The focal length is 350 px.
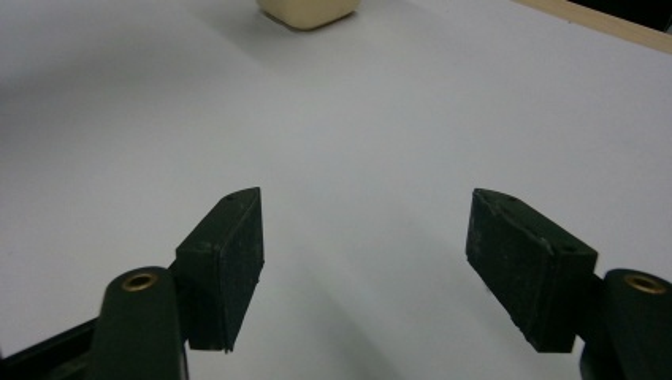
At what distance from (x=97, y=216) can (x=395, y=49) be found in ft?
0.809

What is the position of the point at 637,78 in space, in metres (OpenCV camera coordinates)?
(0.232, -0.086, 0.261)

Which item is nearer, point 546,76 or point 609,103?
point 609,103

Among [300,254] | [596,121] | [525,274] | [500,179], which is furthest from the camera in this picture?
[596,121]

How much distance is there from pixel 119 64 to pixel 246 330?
24.8 cm

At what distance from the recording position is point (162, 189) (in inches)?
7.62

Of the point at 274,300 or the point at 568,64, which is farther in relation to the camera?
the point at 568,64

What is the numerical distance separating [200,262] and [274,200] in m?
0.120

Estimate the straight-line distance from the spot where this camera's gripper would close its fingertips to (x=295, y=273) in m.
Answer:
0.064

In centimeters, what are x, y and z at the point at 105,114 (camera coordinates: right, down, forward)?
(-15.8, -5.3, 23.5)

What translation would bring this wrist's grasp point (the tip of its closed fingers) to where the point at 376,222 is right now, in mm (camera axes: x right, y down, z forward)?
(13, 8, 67)

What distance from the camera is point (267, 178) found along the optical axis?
0.198 meters

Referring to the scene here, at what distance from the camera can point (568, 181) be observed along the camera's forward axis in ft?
0.644

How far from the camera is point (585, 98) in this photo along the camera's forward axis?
0.245 m

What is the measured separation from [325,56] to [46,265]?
0.753ft

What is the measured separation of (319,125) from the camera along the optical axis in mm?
227

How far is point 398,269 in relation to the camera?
16.2 centimetres

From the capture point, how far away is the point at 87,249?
169mm

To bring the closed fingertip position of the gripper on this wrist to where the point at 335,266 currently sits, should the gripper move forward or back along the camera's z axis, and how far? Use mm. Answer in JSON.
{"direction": "forward", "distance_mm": 51}

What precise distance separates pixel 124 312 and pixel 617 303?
0.086 m

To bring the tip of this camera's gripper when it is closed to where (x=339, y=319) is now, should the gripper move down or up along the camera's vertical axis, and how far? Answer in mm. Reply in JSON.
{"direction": "down", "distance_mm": 47}

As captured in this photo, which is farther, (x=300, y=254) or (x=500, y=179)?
(x=500, y=179)

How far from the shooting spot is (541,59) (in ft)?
0.917

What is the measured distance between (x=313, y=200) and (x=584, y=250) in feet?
0.445

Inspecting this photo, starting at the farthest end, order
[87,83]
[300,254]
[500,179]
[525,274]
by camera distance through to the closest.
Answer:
[87,83] > [500,179] > [300,254] > [525,274]

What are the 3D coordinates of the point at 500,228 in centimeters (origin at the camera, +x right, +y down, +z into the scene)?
(4.1, 0.9, 8.5)

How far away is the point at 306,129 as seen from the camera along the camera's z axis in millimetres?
226
